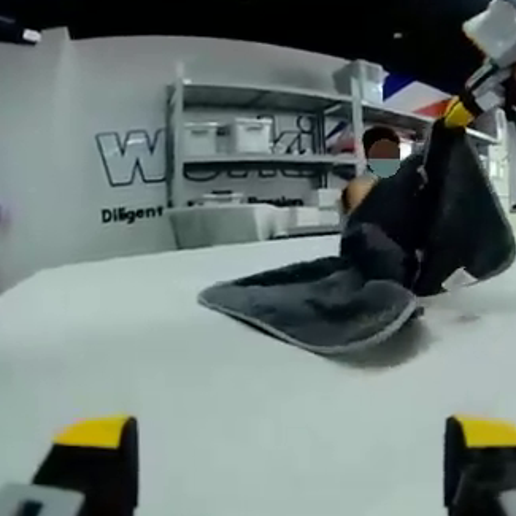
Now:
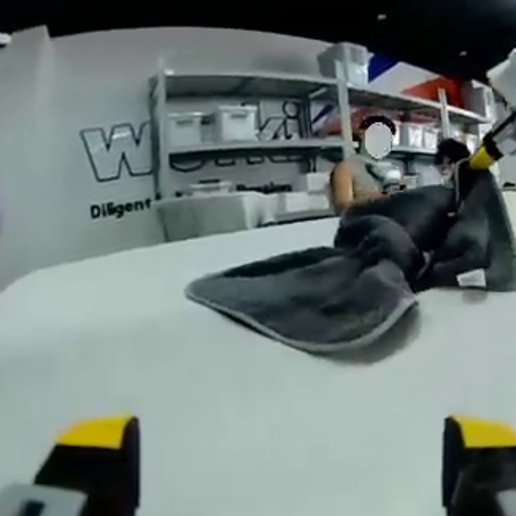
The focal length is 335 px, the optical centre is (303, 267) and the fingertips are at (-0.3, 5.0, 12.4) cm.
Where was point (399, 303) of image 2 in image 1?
[408, 303]
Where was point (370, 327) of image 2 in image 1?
[384, 325]
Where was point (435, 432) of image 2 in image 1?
[438, 435]
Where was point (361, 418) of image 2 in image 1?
[371, 419]
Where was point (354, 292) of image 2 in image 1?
[363, 294]
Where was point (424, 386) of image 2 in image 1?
[430, 393]
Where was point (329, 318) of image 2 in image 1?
[340, 323]
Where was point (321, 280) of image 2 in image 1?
[331, 290]
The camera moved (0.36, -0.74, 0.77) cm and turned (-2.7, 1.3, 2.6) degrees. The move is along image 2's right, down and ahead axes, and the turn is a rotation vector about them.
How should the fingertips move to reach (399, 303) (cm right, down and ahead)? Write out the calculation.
In image 1: (408, 303)
Lens distortion: too large to triangulate
Estimated depth ≈ 27.9 cm
Right of the camera ≈ 8.3 cm
Down from the camera ≈ 3.1 cm
Offset = (right, down, depth) − fingertips = (8.3, 3.1, 27.9) − (-0.3, 5.0, 12.4) = (8.6, -1.9, 15.5) cm
Between the fingers? no
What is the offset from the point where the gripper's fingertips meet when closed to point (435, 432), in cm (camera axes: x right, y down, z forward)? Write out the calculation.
In image 1: (438, 435)
Lens distortion: noticeable, but triangulation still works here
Corrected for the turn = (438, 435) rotated by (2.7, -1.3, -2.6) degrees = (433, 408)
Parallax in y = 408 − 432 = -24 px
Pixels from centre = 408 − 267 = 141 px
Depth = (focal length × move down − pixels from centre × move ahead) / parallax = (335 × (-0.74) − 141 × 0.77) / (-24) = (-247.9 − 108.57) / (-24) = -356.47 / (-24) = 14.9 cm
Right of the camera ≈ 6.9 cm
Down from the camera ≈ 8.6 cm
Offset = (right, down, depth) − fingertips = (6.9, 8.6, 14.9) − (-0.3, 5.0, 12.4) = (7.2, 3.6, 2.5) cm
Between the fingers? no
